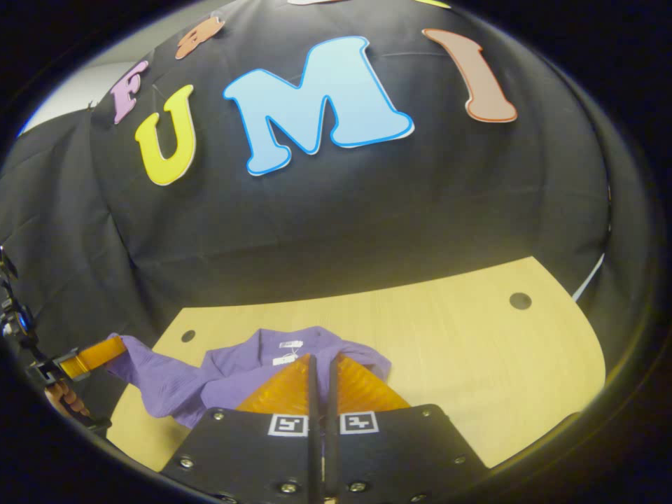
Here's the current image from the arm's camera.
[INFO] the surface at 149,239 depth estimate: 0.586 metres.
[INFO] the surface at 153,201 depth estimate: 0.511 metres.
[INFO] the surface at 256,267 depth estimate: 0.560 metres.
